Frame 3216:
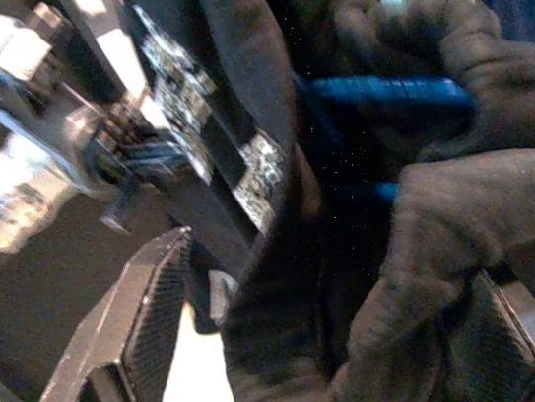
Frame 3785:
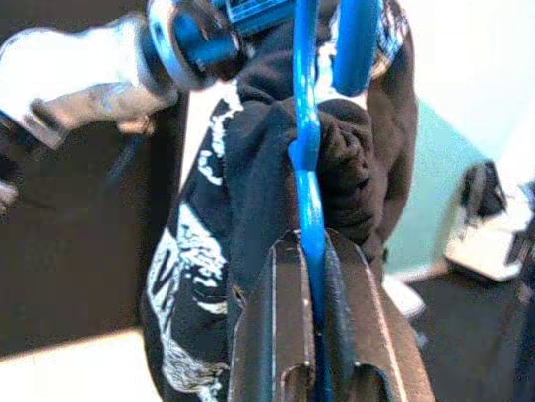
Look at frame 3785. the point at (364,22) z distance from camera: 0.076 metres
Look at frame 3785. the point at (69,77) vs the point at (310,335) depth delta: 0.196 metres
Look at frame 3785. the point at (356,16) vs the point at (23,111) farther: The point at (23,111)
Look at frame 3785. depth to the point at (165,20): 0.235 metres
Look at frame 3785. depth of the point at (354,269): 0.081 metres
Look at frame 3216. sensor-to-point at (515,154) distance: 0.082 metres
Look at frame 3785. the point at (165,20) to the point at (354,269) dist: 0.212 metres
